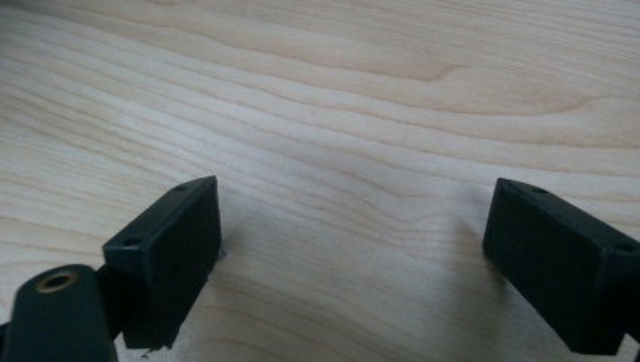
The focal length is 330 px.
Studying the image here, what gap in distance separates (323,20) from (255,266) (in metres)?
0.11

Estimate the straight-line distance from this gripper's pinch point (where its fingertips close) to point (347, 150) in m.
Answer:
0.02

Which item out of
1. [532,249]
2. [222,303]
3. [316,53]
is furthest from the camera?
[316,53]

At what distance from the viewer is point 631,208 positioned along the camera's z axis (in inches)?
4.13

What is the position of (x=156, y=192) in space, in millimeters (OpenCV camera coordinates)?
(-55, 4, 110)

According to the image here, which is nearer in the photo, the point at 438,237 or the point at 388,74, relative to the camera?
the point at 438,237

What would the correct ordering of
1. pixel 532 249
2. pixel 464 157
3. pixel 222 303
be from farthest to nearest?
1. pixel 464 157
2. pixel 222 303
3. pixel 532 249

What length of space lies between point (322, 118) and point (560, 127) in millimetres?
88

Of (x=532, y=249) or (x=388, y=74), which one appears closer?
(x=532, y=249)

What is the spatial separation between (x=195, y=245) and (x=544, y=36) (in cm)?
16.3

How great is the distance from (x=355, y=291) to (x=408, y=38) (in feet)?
0.36

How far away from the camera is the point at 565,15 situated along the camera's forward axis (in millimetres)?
149

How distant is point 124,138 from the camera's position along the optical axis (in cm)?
12.0

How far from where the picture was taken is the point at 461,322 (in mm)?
90

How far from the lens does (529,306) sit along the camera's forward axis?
0.09 m

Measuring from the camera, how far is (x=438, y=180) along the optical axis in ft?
0.36

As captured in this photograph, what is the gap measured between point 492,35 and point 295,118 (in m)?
0.10

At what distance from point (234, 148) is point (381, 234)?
5.9 centimetres

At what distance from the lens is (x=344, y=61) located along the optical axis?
0.14 meters

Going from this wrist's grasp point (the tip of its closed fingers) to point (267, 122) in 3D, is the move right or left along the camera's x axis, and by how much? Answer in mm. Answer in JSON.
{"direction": "left", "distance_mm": 28}

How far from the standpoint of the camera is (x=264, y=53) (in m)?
0.14

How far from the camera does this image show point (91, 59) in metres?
0.14

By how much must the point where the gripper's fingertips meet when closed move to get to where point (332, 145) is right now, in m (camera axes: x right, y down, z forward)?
(-0.004, -0.019, 0.005)

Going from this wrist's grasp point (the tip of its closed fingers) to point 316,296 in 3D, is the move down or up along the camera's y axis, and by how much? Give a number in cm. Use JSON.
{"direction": "down", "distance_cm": 2.7}

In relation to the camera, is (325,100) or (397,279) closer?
(397,279)

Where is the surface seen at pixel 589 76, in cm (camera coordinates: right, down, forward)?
(10.9, -4.2, 13.1)

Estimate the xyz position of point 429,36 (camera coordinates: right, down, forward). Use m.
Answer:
(0.048, -0.063, 0.143)
